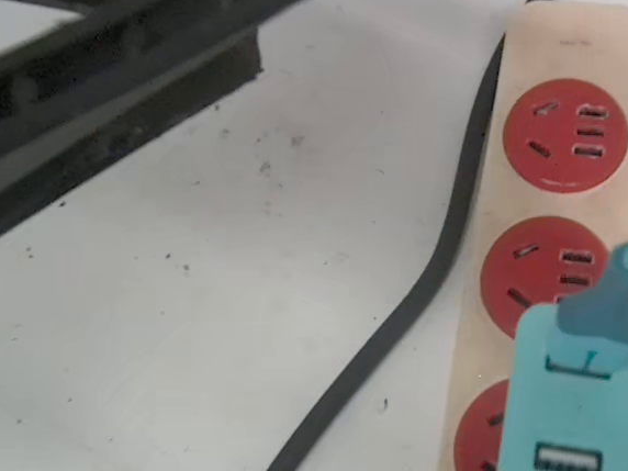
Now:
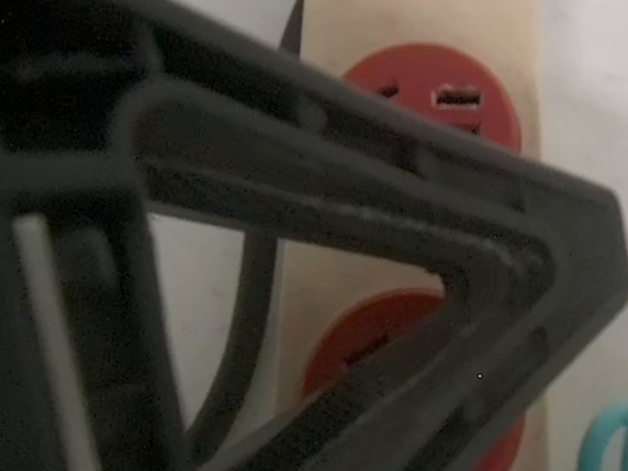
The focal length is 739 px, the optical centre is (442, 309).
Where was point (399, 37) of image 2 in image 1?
[559, 74]
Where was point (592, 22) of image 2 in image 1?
out of view
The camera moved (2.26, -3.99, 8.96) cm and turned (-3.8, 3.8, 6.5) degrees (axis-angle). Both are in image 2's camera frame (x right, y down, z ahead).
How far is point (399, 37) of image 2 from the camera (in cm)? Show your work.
Match in image 1: (559, 74)
Lens distortion: small, but non-square pixels can throw off triangulation
Depth ≈ 14.7 cm
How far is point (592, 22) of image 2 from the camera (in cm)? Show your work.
Match in image 1: out of view, so can't triangulate
Depth ≈ 17.5 cm
